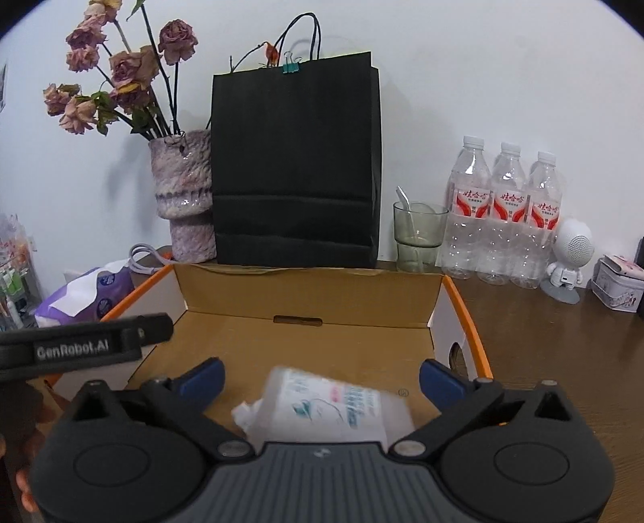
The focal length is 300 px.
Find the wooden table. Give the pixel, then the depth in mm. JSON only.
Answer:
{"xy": [563, 342], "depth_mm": 294}

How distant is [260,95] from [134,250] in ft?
1.327

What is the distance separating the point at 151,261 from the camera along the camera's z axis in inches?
21.09

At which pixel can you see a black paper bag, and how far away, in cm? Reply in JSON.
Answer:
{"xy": [296, 165], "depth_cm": 38.4}

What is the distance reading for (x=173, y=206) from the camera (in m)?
0.450

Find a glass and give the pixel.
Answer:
[419, 237]

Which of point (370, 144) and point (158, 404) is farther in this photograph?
point (370, 144)

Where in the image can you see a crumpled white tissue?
[246,414]

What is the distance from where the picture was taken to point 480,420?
0.069 m

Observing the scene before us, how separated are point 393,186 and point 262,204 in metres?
0.213

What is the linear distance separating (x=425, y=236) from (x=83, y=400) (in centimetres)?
43.2

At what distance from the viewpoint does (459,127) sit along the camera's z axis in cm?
38.4

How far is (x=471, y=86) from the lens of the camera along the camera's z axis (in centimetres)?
34.3

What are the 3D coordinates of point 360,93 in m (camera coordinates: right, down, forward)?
(0.045, -0.241, 0.309)

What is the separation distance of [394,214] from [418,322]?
187 millimetres

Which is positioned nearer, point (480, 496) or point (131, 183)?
point (480, 496)

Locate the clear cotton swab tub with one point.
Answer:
[329,406]

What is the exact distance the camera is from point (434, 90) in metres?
0.366

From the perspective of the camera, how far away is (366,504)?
4.1cm

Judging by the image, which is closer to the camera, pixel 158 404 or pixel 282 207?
pixel 158 404

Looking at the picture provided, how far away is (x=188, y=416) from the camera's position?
6.6 centimetres

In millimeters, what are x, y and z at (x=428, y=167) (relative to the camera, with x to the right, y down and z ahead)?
(168, -197, 434)
